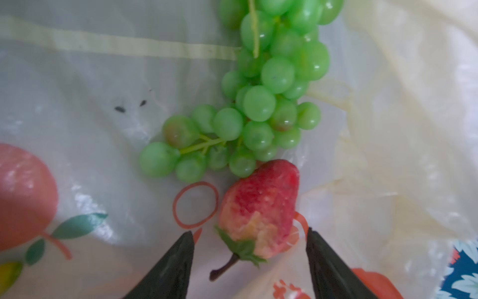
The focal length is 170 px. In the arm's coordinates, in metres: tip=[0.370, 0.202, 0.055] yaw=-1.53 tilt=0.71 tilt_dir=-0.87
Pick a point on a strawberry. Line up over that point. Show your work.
Strawberry: pixel (258, 206)
Going straight down, the gripper lands at: (230, 226)
Error right in the image ~ 0.015 m
Error up in the image ~ 0.012 m
Image right, in the arm's axes = (cos(yaw), sin(yaw)) = (cos(-1.53), sin(-1.53)) = (0.041, -0.999)
Image up, in the arm's axes = (-sin(yaw), cos(yaw)) = (0.999, 0.041)
Move = error right * image right + error up * image up = 0.015 * (0.041, -0.999) + 0.012 * (0.999, 0.041) = (0.013, -0.014) m
Goal = tip + move = (0.370, 0.202) + (0.013, -0.014) = (0.383, 0.188) m
Distance to move = sqrt(0.013**2 + (-0.014)**2) = 0.019 m
Already lined up (within 0.02 m)? 0.019 < 0.02, so yes
